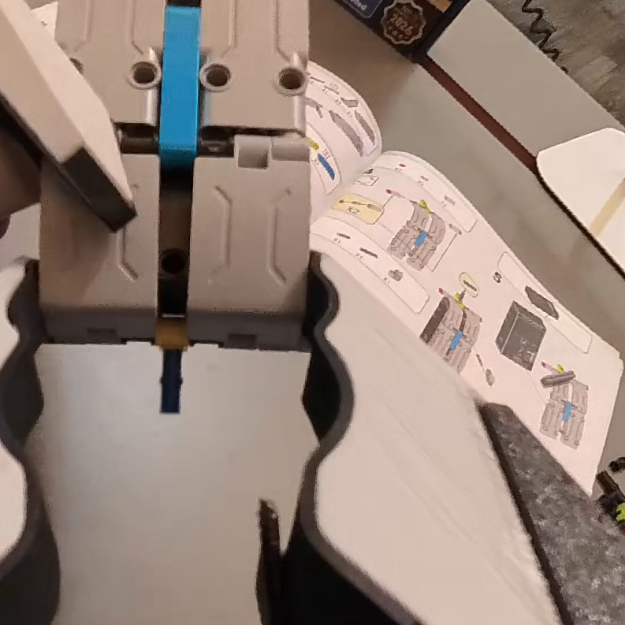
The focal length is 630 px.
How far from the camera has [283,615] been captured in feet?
0.720

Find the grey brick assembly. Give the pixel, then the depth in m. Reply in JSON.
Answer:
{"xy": [178, 92], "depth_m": 0.131}

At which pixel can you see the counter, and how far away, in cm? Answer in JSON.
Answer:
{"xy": [485, 141], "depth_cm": 47.9}

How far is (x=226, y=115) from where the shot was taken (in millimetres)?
133

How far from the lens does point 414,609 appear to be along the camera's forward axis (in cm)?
6.8

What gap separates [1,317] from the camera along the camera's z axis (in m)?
0.100

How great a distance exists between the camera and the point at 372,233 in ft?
1.102

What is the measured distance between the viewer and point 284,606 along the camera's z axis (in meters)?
0.221

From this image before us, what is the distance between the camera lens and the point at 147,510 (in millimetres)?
211

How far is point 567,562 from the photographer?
76mm
